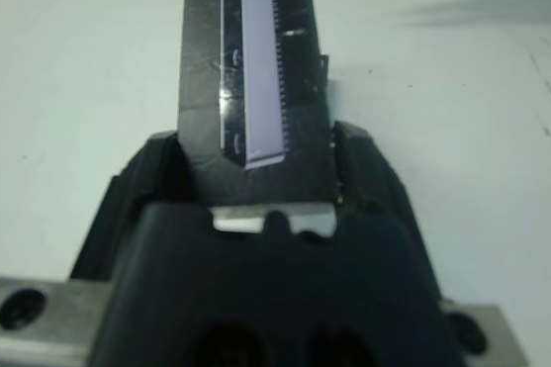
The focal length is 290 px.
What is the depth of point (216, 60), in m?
0.113
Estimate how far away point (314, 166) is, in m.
0.094
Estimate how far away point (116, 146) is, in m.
0.226
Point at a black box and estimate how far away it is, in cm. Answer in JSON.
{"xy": [255, 133], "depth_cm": 10.0}
